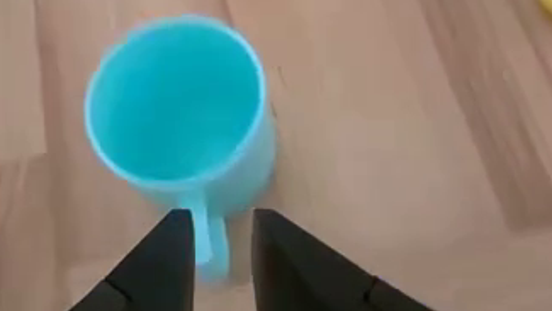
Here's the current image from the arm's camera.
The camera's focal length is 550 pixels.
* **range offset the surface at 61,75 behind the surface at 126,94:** 3 inches
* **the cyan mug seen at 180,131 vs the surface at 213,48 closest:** The surface at 213,48
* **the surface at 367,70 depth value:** 14 inches
